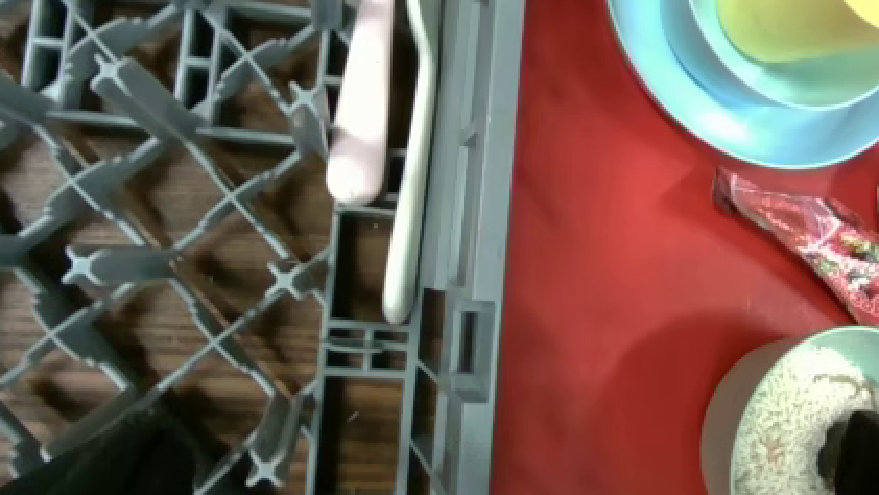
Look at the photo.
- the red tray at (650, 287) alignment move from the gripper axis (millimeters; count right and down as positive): [+63, +101]
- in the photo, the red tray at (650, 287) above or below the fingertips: above
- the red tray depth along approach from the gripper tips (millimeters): 197
